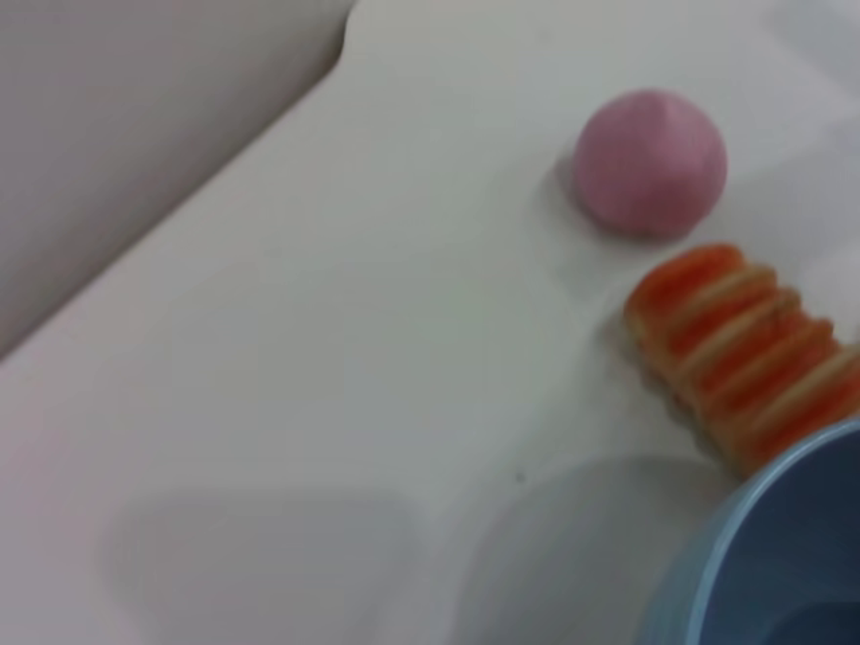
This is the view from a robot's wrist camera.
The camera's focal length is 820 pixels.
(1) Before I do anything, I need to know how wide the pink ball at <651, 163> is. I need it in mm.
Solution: The real-world width of the pink ball at <651, 163> is close to 64 millimetres.
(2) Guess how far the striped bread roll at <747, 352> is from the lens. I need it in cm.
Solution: Looking through the camera, the striped bread roll at <747, 352> is about 29.4 centimetres away.
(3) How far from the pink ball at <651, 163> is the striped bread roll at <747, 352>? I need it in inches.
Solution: The Euclidean distance from the striped bread roll at <747, 352> to the pink ball at <651, 163> measures 3.6 inches.
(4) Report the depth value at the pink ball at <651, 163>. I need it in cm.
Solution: The range from the camera to the pink ball at <651, 163> is 33.7 centimetres.
